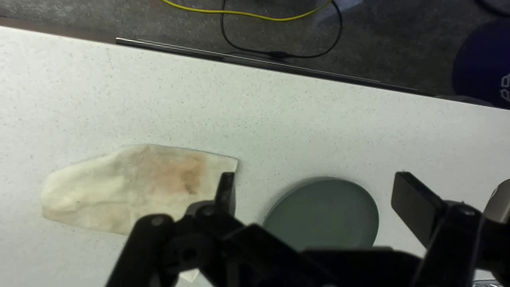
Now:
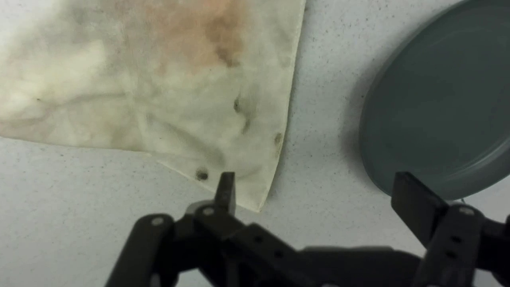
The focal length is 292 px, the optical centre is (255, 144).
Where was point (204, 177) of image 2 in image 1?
hidden
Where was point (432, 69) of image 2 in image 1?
[303, 207]
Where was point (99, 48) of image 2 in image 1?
[121, 179]
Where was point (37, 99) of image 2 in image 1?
[77, 201]
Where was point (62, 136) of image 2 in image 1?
[83, 222]
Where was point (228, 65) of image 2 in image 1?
[190, 193]
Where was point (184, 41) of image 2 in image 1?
[168, 179]
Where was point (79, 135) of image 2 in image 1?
[93, 223]
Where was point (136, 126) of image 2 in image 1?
[128, 220]
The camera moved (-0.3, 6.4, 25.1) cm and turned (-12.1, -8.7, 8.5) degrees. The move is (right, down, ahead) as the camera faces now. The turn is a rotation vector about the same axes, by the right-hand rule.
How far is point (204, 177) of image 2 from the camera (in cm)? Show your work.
Same point in image 1: hidden, so can't triangulate
Estimated depth ≈ 34.9 cm
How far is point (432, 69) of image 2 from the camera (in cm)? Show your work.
Same point in image 1: (303, 207)
Lens distortion: small
Corrected for the turn = (303, 207) rotated by (12.1, 8.7, -8.5) degrees = (353, 134)
Disparity in x = 353 - 432 = -79 px
Pixels from centre = 353 - 255 = 98 px
Depth = (focal length × move right - pixels from centre × move ahead) / disparity = (292 × (-0.3) - 98 × 25.1) / (-79) = (-87.6 - 2459.8) / (-79) = -2547.4 / (-79) = 32.2 cm
